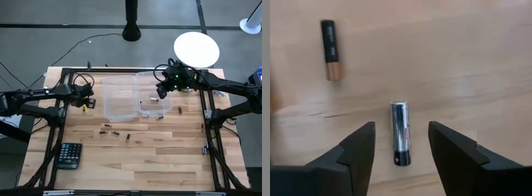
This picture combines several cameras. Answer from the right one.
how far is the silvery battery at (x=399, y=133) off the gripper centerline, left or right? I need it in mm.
Left: 2 mm.
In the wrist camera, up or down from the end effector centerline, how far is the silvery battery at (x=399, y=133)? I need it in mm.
Down: 14 mm.
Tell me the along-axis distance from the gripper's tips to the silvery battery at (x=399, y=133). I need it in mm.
Approximately 20 mm.
